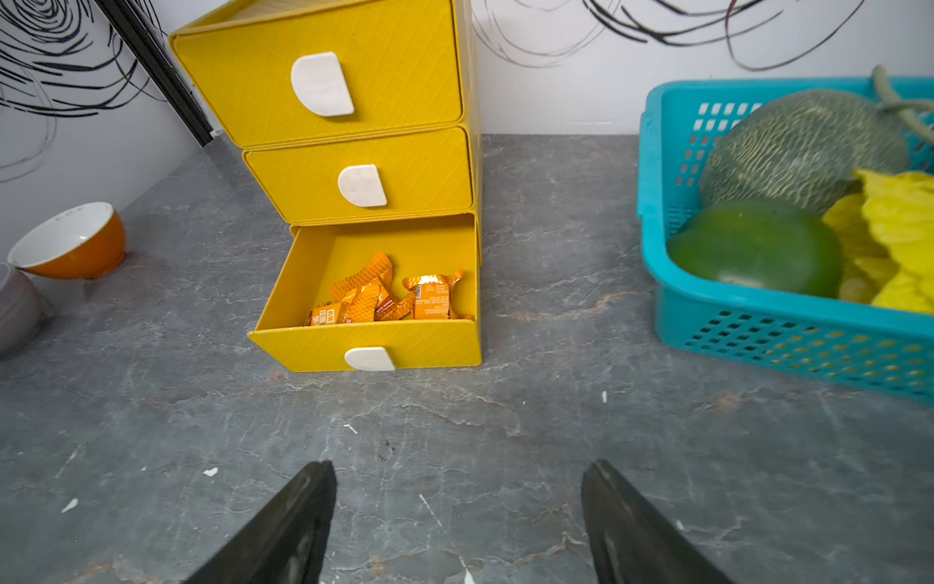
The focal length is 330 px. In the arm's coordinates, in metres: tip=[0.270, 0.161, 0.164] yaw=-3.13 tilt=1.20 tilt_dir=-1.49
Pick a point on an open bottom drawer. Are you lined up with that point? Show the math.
Open bottom drawer: at (303, 344)
Where the gripper would land if lowered vertically: (501, 546)
Error right in the image ≈ -0.148 m
Error up in the image ≈ 0.121 m
Image right, in the arm's axes = (cos(yaw), sin(yaw)) = (cos(-3.13), sin(-3.13)) = (-1.000, -0.012)
Image up, in the arm's axes = (-sin(yaw), cos(yaw)) = (0.012, -1.000)
Move = error right × image right + error up × image up = -0.148 × (-1.000, -0.012) + 0.121 × (0.012, -1.000) = (0.149, -0.119) m
Target = tip + move = (0.270, 0.161) + (0.149, -0.119) = (0.419, 0.042) m
Distance to move = √(0.149² + (-0.119)²) = 0.191 m
Lined up (within 0.02 m)? 0.191 ≥ 0.02, so no
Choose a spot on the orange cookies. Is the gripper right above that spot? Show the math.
Orange cookies: at (374, 298)
Where the gripper would land if lowered vertically: (501, 546)
Error right in the image ≈ -0.105 m
Error up in the image ≈ 0.179 m
Image right, in the arm's axes = (cos(yaw), sin(yaw)) = (cos(-3.13), sin(-3.13)) = (-1.000, -0.012)
Image up, in the arm's axes = (-sin(yaw), cos(yaw)) = (0.012, -1.000)
Move = error right × image right + error up × image up = -0.105 × (-1.000, -0.012) + 0.179 × (0.012, -1.000) = (0.107, -0.178) m
Target = tip + move = (0.270, 0.161) + (0.107, -0.178) = (0.377, -0.017) m
Distance to move = √(0.107² + (-0.178)²) = 0.208 m
Lined up (within 0.02 m)? 0.208 ≥ 0.02, so no
